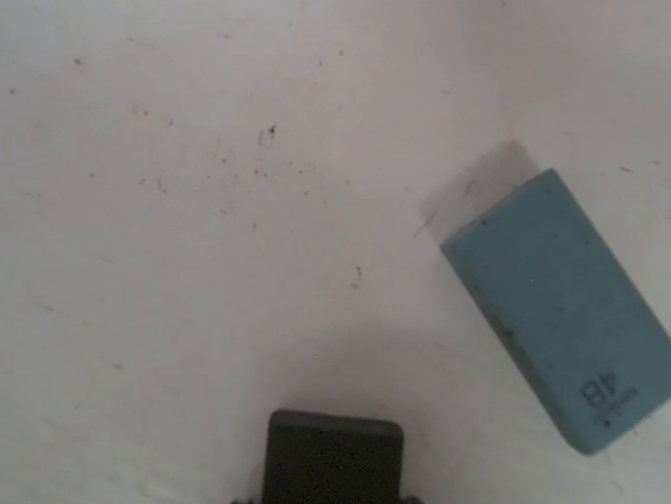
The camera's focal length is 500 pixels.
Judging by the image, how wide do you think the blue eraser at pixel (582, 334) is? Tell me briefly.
The physical width of the blue eraser at pixel (582, 334) comes out to 2.5 cm.
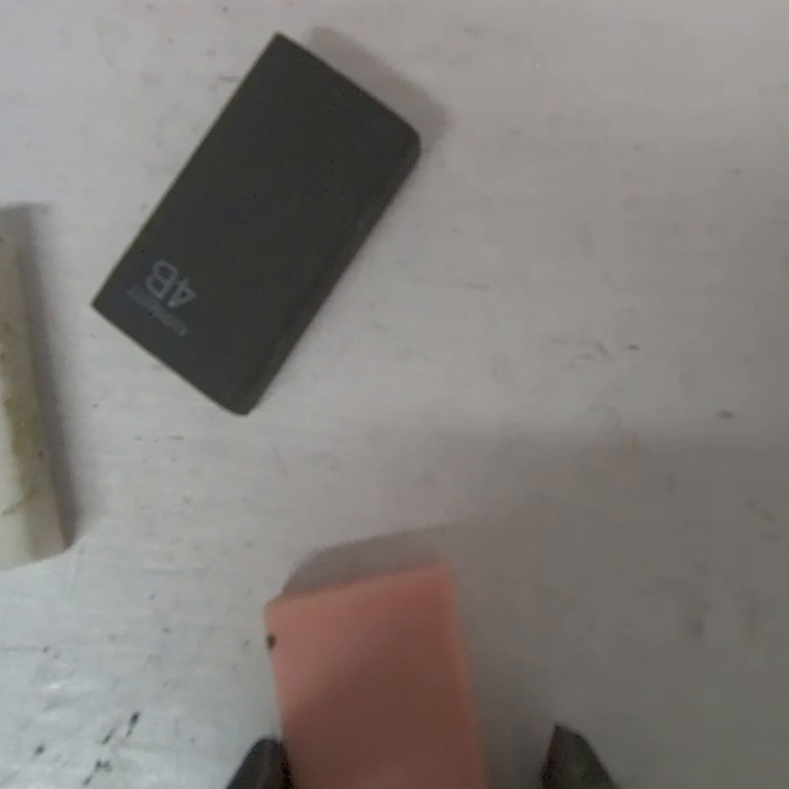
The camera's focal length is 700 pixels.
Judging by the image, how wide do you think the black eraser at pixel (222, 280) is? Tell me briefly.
The physical width of the black eraser at pixel (222, 280) comes out to 2.5 cm.
